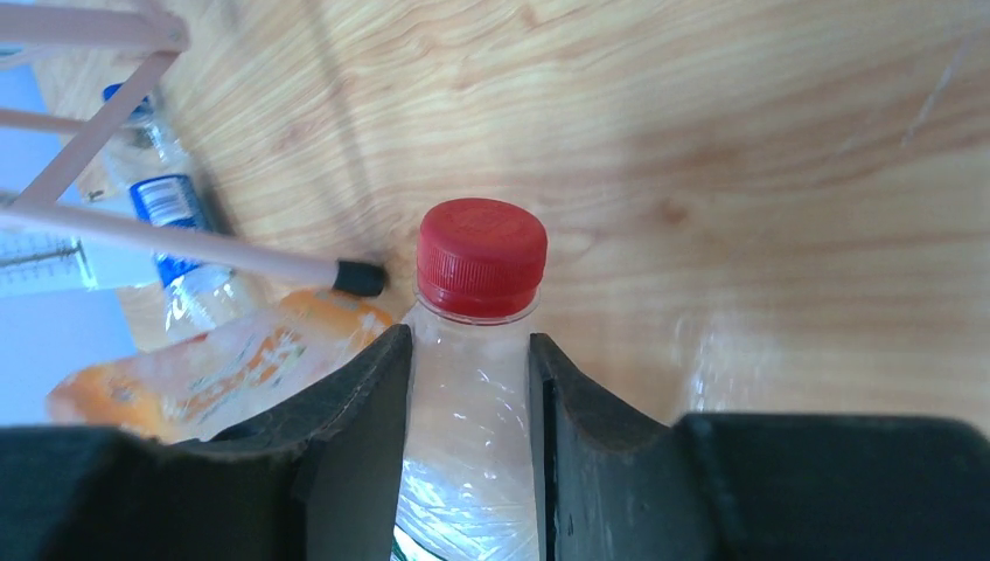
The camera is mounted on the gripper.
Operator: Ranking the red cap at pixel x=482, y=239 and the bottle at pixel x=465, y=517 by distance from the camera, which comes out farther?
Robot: Between the bottle at pixel x=465, y=517 and the red cap at pixel x=482, y=239, the one that lies farther from the camera is the bottle.
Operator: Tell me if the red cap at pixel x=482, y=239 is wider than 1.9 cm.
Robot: yes
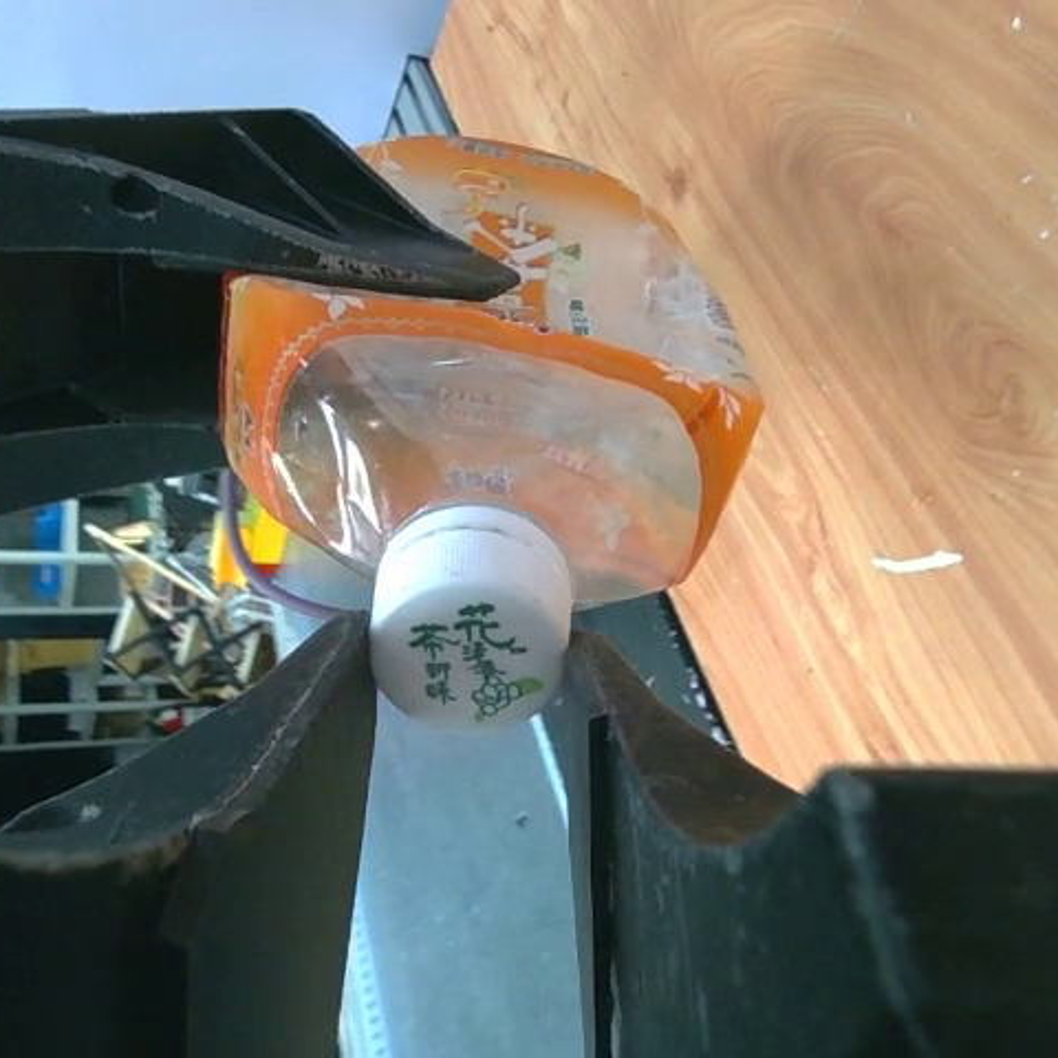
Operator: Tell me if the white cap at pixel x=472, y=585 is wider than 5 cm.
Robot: no
